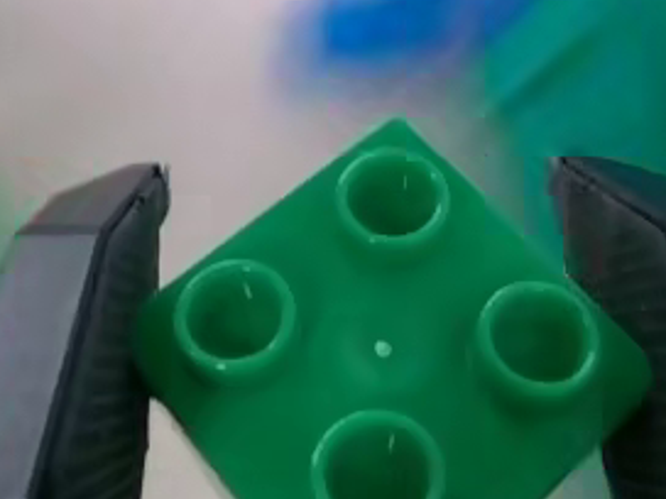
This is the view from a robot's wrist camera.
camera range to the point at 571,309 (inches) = 3.0
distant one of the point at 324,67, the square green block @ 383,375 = point at 324,67
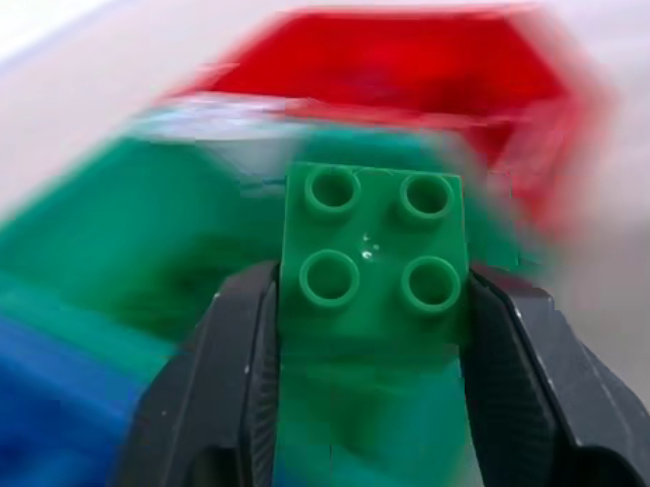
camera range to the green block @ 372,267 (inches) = 3.7
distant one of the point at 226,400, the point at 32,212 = point at 32,212
